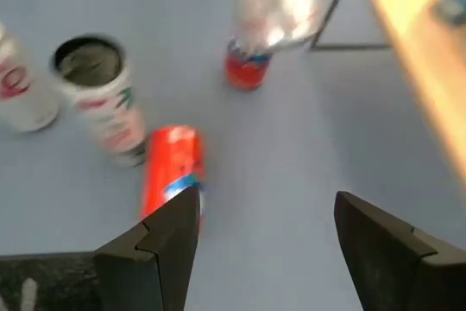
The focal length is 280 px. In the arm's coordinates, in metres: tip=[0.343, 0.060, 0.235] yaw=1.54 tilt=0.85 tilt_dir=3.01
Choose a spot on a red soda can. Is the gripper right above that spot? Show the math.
Red soda can: at (246, 65)
Spot straight below the gripper: (230, 270)
Gap right in the picture ≈ 0.009 m
Gap up in the picture ≈ 0.253 m
Picture right, in the arm's axes = (cos(yaw), sin(yaw)) = (cos(1.54), sin(1.54)) = (0.031, 1.000)
Picture up, in the arm's axes = (-sin(yaw), cos(yaw)) = (-1.000, 0.031)
Move = gap right × picture right + gap up × picture up = 0.009 × (0.031, 1.000) + 0.253 × (-1.000, 0.031) = (-0.253, 0.017) m
New position = tip + move = (0.343, 0.060) + (-0.253, 0.017) = (0.090, 0.077) m
Distance to move = √((-0.253)² + 0.017²) = 0.254 m
Lined up (within 0.02 m)? 0.254 ≥ 0.02, so no
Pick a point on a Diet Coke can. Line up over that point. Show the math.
Diet Coke can: at (15, 95)
Spot straight below the gripper: (230, 270)
Gap right in the picture ≈ -0.236 m
Gap up in the picture ≈ 0.157 m
Picture right, in the arm's axes = (cos(yaw), sin(yaw)) = (cos(1.54), sin(1.54)) = (0.031, 1.000)
Picture up, in the arm's axes = (-sin(yaw), cos(yaw)) = (-1.000, 0.031)
Move = gap right × picture right + gap up × picture up = -0.236 × (0.031, 1.000) + 0.157 × (-1.000, 0.031) = (-0.164, -0.231) m
New position = tip + move = (0.343, 0.060) + (-0.164, -0.231) = (0.179, -0.171) m
Distance to move = √((-0.164)² + (-0.231)²) = 0.283 m
Lined up to begin with (within 0.02 m)? 0.283 ≥ 0.02, so no
